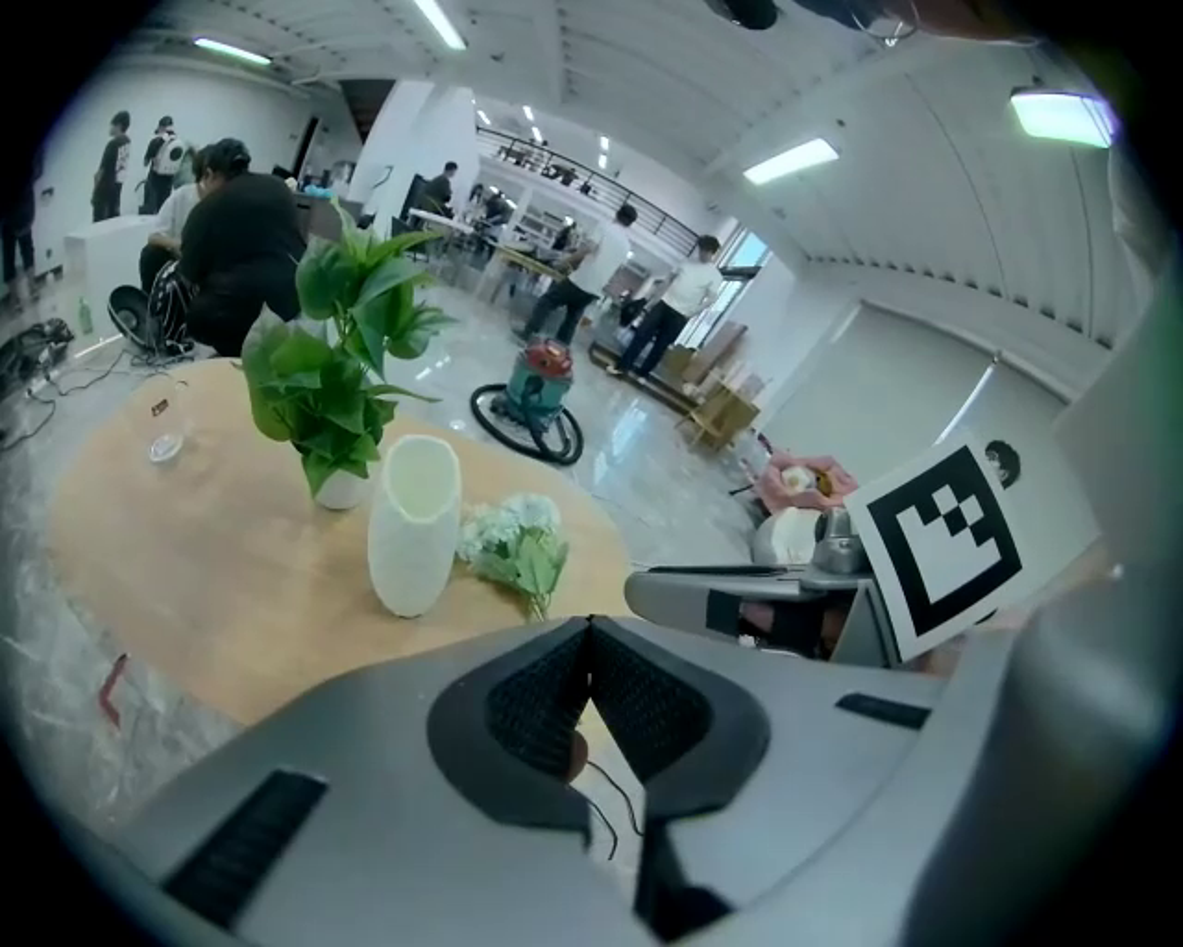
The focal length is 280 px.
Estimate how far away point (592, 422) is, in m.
1.988
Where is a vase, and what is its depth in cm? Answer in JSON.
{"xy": [416, 524], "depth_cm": 16.1}
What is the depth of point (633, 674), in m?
0.073
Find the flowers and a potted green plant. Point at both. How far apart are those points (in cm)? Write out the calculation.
Flowers: at (514, 544), depth ≈ 31.4 cm
Potted green plant: at (342, 372), depth ≈ 18.3 cm
Difference in the image plane ≈ 20.7 cm
Depth difference = 31.4 - 18.3 = 13.1 cm
Straight-line distance = √(difference in the image plane² + depth difference²) = √(20.7² + 13.1²) = 24.5 cm
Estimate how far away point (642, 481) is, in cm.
172.5
